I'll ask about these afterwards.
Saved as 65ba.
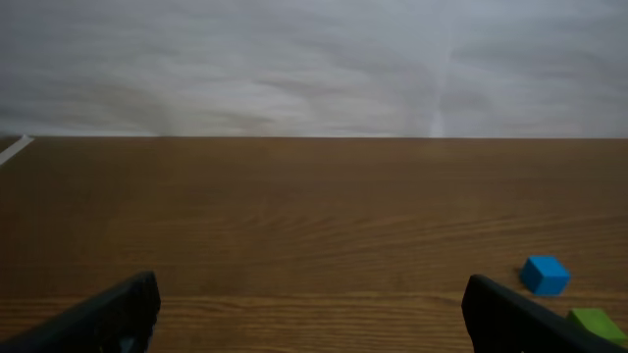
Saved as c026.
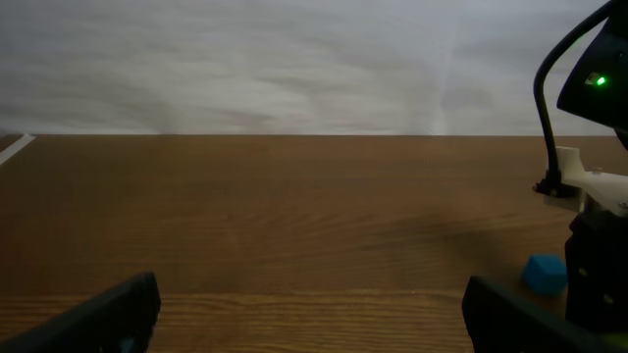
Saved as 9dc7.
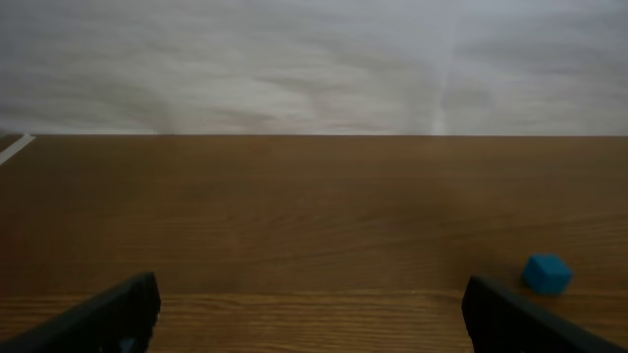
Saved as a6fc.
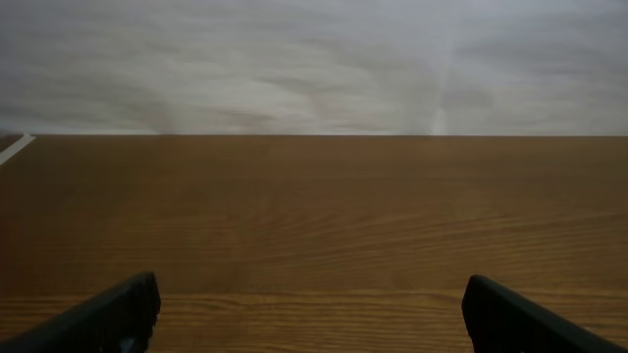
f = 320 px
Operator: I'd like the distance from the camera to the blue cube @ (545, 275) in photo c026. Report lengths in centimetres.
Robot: Around 29.8 cm
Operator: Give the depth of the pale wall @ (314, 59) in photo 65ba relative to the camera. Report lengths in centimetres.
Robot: Around 56.7 cm
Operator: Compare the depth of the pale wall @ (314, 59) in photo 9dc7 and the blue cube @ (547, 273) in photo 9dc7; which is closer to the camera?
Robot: The blue cube
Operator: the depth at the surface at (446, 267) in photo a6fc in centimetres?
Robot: Around 33.8 cm
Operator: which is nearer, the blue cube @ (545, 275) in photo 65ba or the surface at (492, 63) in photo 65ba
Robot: The blue cube @ (545, 275) in photo 65ba
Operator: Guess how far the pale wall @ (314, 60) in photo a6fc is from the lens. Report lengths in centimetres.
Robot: Around 56.8 cm
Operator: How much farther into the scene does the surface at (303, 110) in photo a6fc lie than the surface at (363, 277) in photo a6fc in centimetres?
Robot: Around 29.0 cm
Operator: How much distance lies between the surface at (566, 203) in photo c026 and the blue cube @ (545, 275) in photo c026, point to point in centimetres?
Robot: Around 7.5 cm
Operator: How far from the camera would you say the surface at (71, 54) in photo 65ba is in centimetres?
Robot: Around 55.2 cm
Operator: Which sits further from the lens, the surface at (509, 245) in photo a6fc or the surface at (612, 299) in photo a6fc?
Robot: The surface at (509, 245) in photo a6fc
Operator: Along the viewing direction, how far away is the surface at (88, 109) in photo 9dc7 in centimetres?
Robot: Around 60.4 cm
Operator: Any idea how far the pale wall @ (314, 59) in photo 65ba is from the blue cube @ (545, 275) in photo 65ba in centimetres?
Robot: Around 45.8 cm
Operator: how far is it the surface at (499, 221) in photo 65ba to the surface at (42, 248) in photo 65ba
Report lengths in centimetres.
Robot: Around 55.6 cm
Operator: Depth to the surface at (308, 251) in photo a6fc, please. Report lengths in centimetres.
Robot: Around 35.7 cm
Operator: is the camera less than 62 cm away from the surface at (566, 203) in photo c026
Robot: Yes
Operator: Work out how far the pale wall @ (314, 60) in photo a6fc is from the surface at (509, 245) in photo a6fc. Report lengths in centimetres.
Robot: Around 41.6 cm
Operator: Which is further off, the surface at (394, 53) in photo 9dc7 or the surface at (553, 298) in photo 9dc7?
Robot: The surface at (394, 53) in photo 9dc7
